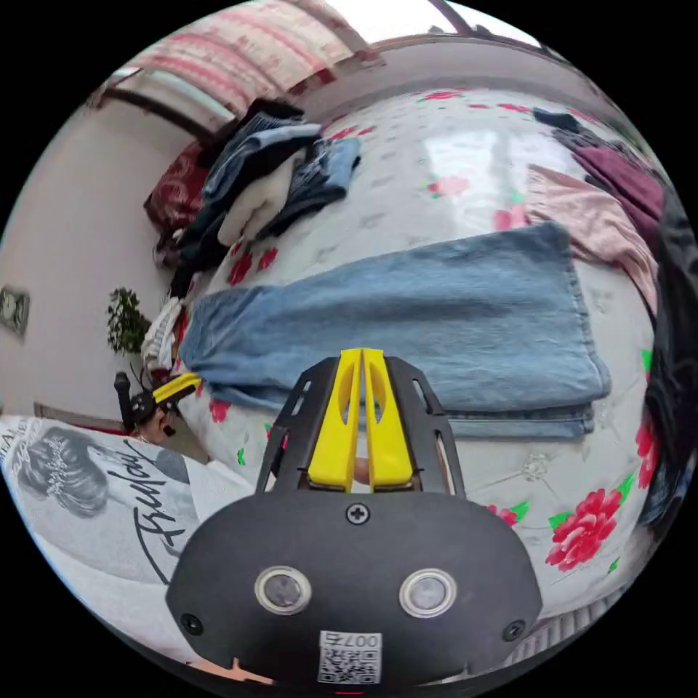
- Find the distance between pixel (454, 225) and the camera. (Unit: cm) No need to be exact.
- Approximately 29 cm
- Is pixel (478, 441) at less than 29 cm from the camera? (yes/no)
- Yes
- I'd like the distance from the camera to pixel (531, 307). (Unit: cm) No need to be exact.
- Approximately 21 cm
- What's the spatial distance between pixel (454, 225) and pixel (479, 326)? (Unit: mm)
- Approximately 194 mm
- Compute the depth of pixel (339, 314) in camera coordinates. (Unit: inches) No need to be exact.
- Approximately 14 in
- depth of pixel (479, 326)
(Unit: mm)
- Approximately 244 mm
